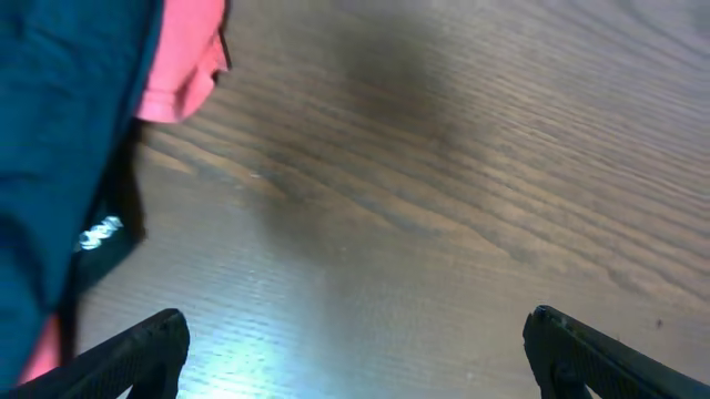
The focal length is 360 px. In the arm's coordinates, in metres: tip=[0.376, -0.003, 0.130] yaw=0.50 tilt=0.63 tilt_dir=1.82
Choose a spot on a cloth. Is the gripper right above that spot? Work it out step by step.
Cloth: pixel (191, 57)
Going straight down, the gripper lands at: (318, 284)
Offset right in the picture ≈ -0.081 m
Offset up in the picture ≈ 0.137 m
Picture right, in the arm's axes = (cos(yaw), sin(yaw)) = (cos(0.50), sin(0.50)) = (0.878, 0.479)
Picture up, in the arm's axes = (-sin(yaw), cos(yaw)) = (-0.479, 0.878)
Move = offset right * picture right + offset up * picture up = -0.081 * (0.878, 0.479) + 0.137 * (-0.479, 0.878) = (-0.137, 0.081) m
Target = tip + move = (0.376, -0.003) + (-0.137, 0.081) = (0.239, 0.078) m
Distance to move = sqrt((-0.137)^2 + 0.081^2) = 0.159 m
Lined up (within 0.02 m)? 0.159 >= 0.02, so no
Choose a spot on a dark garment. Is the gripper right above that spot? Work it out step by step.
Dark garment: pixel (78, 43)
Going straight down, the gripper lands at: (318, 284)
Offset right in the picture ≈ -0.126 m
Offset up in the picture ≈ 0.122 m
Picture right, in the arm's axes = (cos(yaw), sin(yaw)) = (cos(0.50), sin(0.50)) = (0.878, 0.479)
Picture up, in the arm's axes = (-sin(yaw), cos(yaw)) = (-0.479, 0.878)
Move = offset right * picture right + offset up * picture up = -0.126 * (0.878, 0.479) + 0.122 * (-0.479, 0.878) = (-0.169, 0.047) m
Target = tip + move = (0.376, -0.003) + (-0.169, 0.047) = (0.207, 0.044) m
Distance to move = sqrt((-0.169)^2 + 0.047^2) = 0.175 m
Lined up (within 0.02 m)? 0.175 >= 0.02, so no
